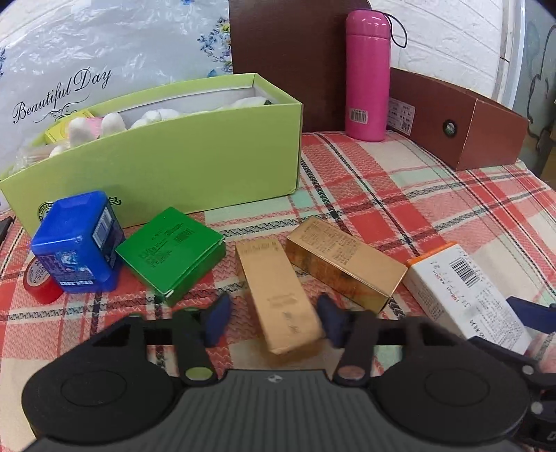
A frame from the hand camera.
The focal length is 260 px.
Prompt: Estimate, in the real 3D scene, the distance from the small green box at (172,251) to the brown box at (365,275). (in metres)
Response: 0.127 metres

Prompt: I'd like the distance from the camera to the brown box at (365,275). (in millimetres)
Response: 153 millimetres

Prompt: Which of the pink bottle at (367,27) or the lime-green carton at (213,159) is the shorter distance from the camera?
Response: The lime-green carton

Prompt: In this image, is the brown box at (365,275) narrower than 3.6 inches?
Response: Yes

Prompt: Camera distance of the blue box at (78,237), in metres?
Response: 0.124 metres

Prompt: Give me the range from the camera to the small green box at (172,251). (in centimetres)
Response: 16.6 centimetres

